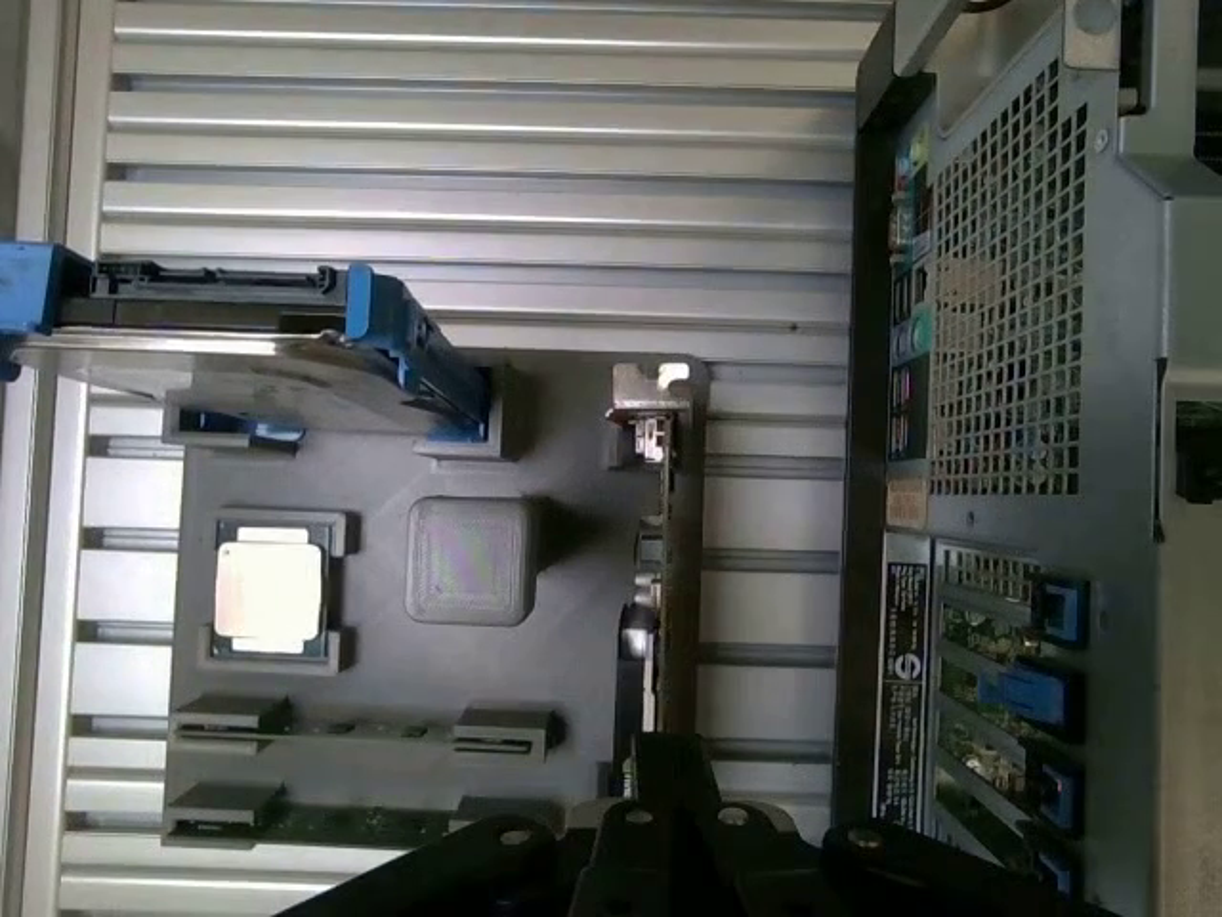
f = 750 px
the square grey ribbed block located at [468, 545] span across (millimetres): 28
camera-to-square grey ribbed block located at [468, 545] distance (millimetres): 172
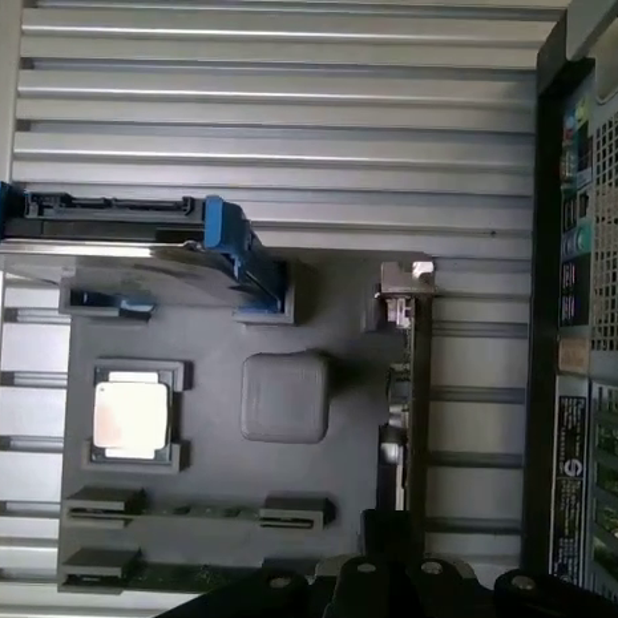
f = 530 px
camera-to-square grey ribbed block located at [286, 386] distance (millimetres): 173
